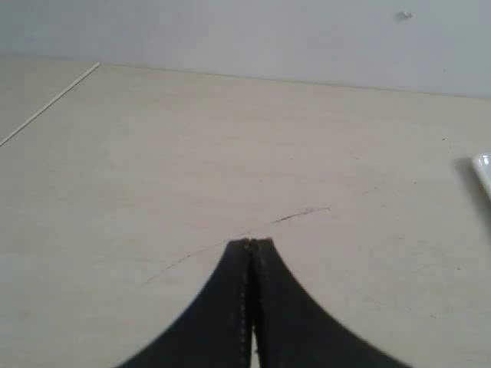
Does the hand's line of travel pass the thin scratch @ (300, 214) at a distance of 0.05 m or less? Answer yes or no.
=> no
Checking: how far is the thin scratch @ (300, 214) from my camera right now? In m, please.
=> 0.390 m
